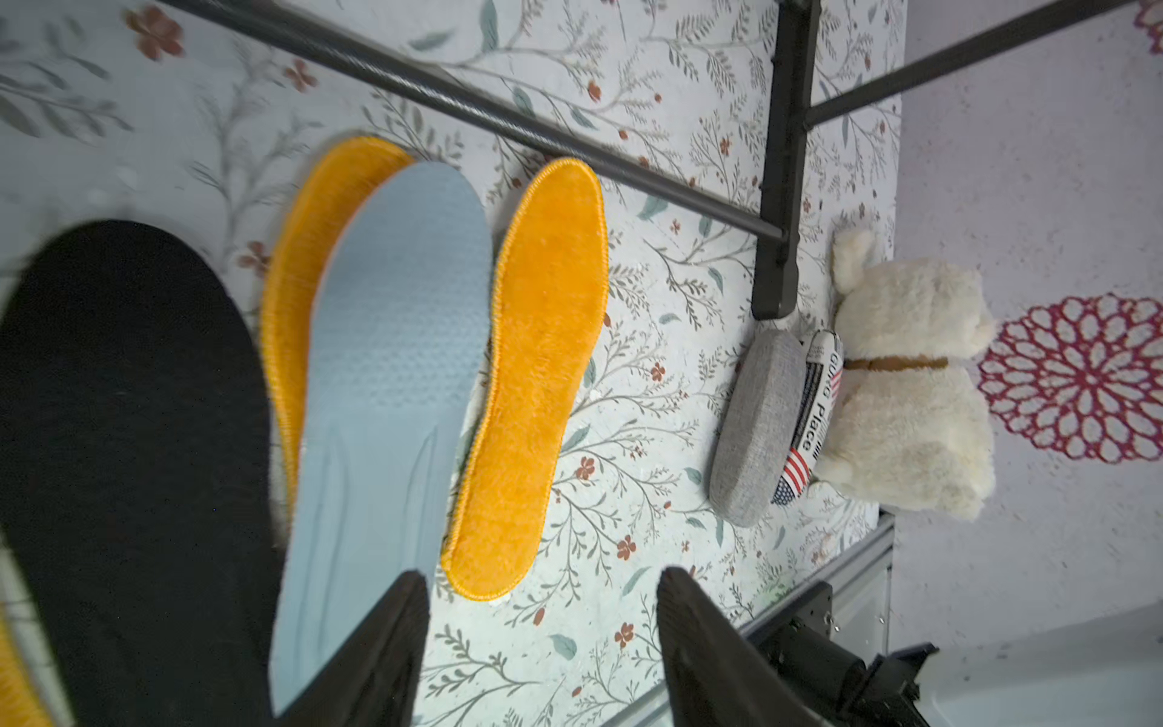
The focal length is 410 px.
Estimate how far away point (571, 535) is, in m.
0.26
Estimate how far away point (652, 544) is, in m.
0.30
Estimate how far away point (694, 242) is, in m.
0.30
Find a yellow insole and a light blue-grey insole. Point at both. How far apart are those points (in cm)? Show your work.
Yellow insole: at (551, 278), depth ≈ 23.6 cm
Light blue-grey insole: at (401, 298), depth ≈ 19.1 cm
Gap across the image ≈ 7.2 cm
Depth gap = 23.6 − 19.1 = 4.5 cm
Total distance = √(gap across the image² + depth gap²) = √(7.2² + 4.5²) = 8.5 cm
